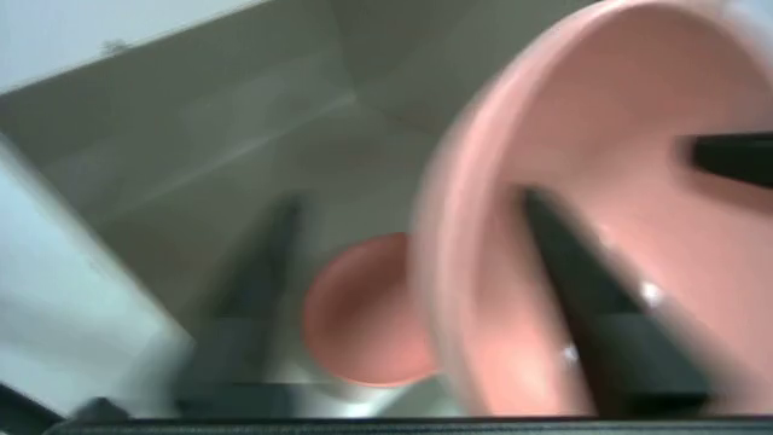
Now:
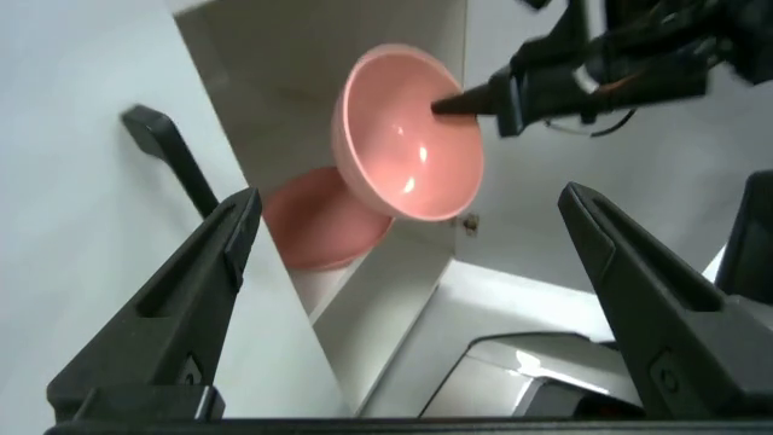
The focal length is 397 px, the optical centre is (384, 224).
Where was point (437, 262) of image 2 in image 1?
hidden
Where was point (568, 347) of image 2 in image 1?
out of view
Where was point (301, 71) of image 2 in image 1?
[418, 107]
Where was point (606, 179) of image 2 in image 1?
out of view
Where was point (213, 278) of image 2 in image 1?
on the gripper
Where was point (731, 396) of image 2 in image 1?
on the gripper
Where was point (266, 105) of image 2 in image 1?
[378, 139]
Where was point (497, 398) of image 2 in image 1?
out of view
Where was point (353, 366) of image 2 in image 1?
out of view
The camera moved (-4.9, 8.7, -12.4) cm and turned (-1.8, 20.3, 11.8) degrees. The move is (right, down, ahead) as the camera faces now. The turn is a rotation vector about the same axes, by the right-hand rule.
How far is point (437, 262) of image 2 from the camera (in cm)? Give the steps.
In image 1: hidden, so can't triangulate
Depth by eye: about 80.4 cm
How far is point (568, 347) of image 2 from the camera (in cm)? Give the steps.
In image 1: out of view, so can't triangulate
Depth by eye: about 55.2 cm
